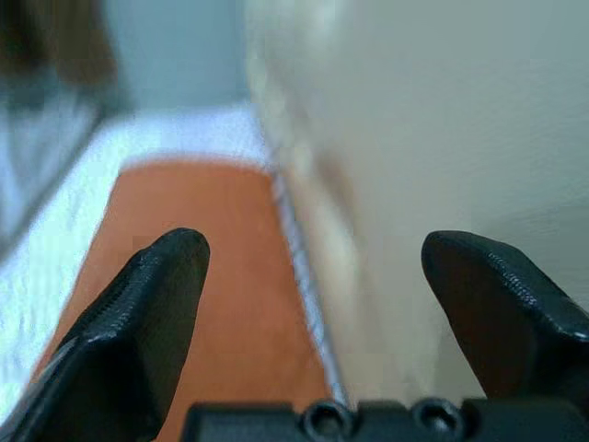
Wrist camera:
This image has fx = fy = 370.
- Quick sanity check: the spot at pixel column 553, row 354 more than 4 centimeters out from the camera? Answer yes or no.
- yes
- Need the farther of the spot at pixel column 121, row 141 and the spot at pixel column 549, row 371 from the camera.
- the spot at pixel column 121, row 141
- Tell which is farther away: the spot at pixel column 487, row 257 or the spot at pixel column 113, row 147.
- the spot at pixel column 113, row 147
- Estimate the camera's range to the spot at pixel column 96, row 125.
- 79.7 centimeters
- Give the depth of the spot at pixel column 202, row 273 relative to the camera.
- 10.0 centimeters
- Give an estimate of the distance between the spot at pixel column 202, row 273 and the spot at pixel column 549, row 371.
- 7.8 centimeters
